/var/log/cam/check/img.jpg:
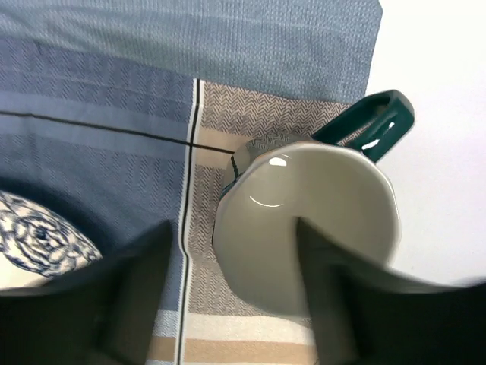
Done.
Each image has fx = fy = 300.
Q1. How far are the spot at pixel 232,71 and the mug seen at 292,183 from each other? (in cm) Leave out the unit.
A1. 9.3

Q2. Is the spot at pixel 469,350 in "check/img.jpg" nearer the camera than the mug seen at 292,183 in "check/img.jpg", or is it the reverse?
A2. spot at pixel 469,350 in "check/img.jpg"

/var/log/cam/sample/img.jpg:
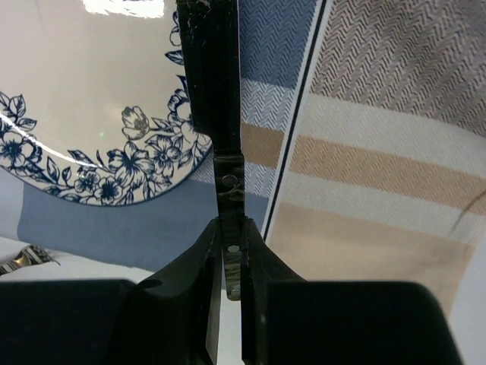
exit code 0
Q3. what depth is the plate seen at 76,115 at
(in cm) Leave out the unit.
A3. 21.2

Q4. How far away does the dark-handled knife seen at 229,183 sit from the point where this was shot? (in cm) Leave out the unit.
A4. 12.1

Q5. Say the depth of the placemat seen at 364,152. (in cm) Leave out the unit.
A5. 19.3

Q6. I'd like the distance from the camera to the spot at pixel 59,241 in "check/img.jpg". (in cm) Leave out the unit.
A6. 23.3

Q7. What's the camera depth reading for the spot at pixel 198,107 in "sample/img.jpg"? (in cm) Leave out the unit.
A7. 10.5

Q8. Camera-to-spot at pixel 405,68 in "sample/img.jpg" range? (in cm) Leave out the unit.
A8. 16.6

